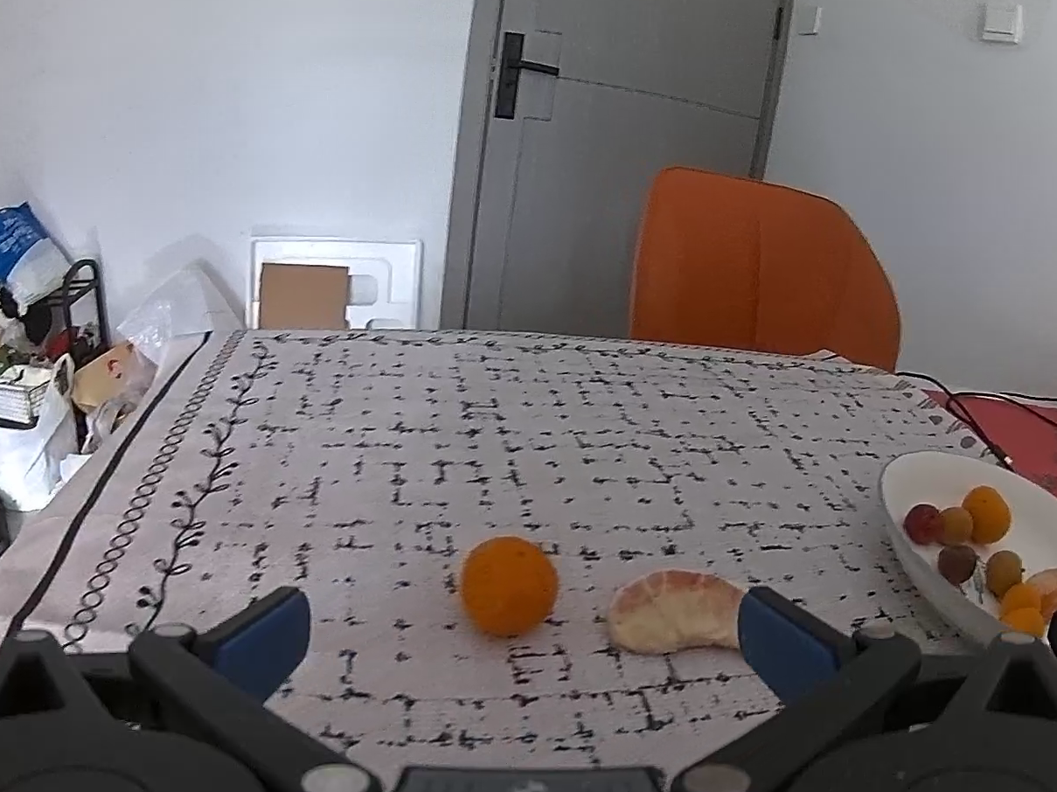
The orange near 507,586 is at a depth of 25 cm.
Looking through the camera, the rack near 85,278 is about 146 cm away.
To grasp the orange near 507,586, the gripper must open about 4 cm.
